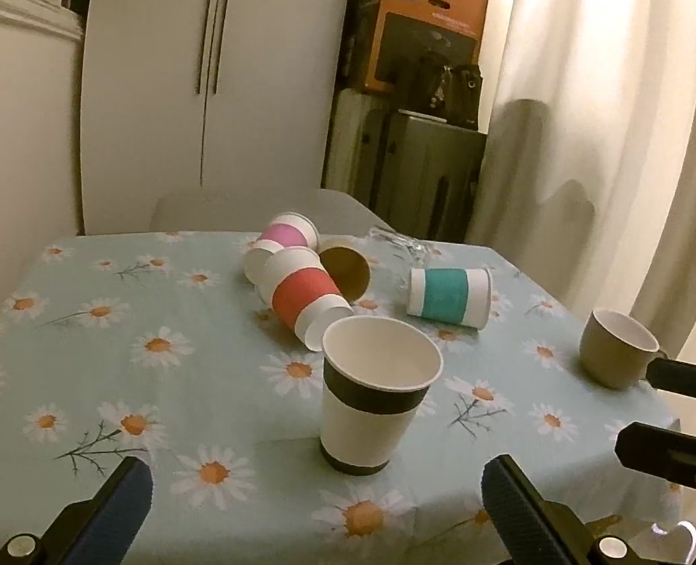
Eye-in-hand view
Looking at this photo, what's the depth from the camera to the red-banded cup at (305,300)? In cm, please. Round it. 37
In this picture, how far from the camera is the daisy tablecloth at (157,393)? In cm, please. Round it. 29
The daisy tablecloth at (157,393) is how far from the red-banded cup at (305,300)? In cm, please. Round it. 15
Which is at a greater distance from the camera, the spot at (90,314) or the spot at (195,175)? spot at (195,175)
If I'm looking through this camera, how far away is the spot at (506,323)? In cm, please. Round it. 51
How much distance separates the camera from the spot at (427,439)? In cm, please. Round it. 30
